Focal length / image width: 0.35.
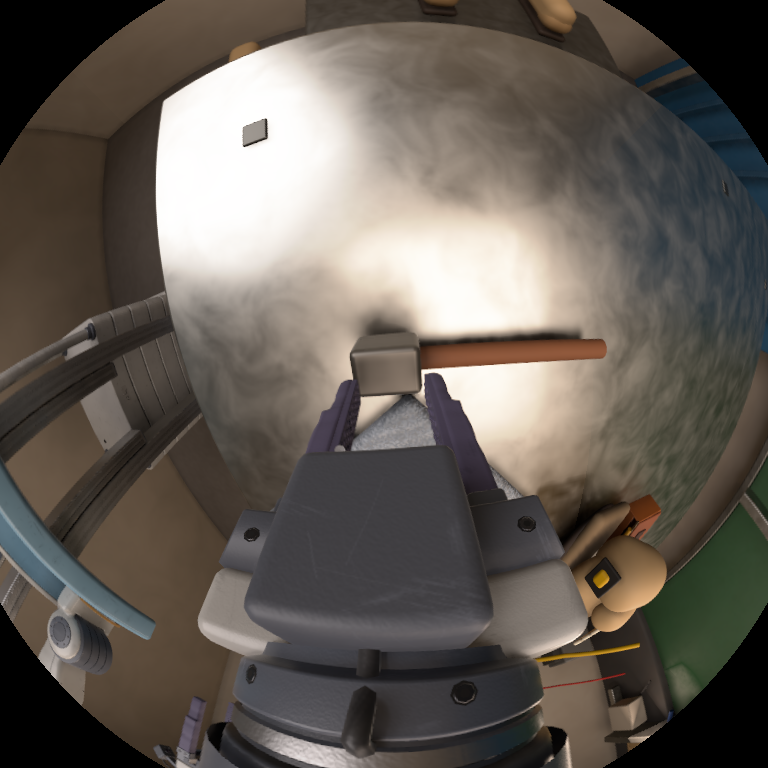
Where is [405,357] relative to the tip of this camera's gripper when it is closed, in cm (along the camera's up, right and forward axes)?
(2.0, 0.9, 0.3)

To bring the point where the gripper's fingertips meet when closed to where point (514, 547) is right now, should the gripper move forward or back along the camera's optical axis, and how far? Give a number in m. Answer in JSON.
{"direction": "back", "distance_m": 0.123}

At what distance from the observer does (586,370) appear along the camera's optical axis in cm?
21.5

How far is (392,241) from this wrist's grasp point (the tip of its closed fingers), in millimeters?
109

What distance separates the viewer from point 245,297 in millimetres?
197

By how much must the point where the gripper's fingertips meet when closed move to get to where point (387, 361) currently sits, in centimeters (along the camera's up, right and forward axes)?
(1.7, -0.3, 0.5)

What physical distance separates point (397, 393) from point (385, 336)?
45mm

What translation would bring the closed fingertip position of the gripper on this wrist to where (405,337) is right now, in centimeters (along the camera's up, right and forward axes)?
(3.6, 1.0, 2.0)

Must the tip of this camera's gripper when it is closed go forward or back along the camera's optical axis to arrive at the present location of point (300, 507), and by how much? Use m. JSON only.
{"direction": "back", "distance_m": 0.131}

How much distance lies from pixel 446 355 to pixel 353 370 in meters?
0.07

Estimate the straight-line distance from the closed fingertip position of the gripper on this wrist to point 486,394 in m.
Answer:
0.11

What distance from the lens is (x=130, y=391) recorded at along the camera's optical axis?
0.55m

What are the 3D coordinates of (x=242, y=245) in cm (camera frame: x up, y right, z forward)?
(11.5, -11.7, 17.8)

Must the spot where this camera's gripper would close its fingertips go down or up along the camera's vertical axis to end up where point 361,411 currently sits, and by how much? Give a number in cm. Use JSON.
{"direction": "down", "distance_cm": 2.2}

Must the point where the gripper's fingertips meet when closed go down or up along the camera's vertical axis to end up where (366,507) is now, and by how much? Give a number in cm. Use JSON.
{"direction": "down", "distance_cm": 1.6}

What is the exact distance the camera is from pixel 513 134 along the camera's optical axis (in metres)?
0.13

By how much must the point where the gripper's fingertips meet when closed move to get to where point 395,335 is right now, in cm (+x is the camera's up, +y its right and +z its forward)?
(3.9, 0.4, 2.8)

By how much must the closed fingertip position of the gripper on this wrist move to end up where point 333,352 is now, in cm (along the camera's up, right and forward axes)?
(2.9, -4.7, 4.9)

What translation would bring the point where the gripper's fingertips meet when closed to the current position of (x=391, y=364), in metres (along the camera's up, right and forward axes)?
(0.015, 0.000, 0.006)

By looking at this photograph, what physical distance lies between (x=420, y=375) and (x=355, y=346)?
0.161 ft
